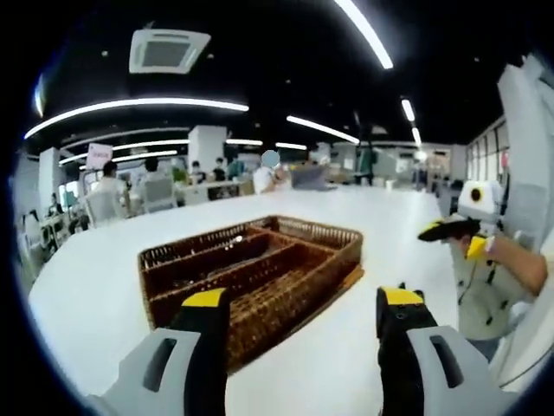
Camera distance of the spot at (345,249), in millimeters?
It's roughly 269 millimeters from the lens.
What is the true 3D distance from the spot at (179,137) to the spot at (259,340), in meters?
Best guess: 5.158 meters.
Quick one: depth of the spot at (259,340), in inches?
Roughly 5.9 inches from the viewpoint.
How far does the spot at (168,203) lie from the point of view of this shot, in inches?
75.8 inches, roughly.
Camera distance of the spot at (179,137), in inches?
Maybe 149.8 inches.
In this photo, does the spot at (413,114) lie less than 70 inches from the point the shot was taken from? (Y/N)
N
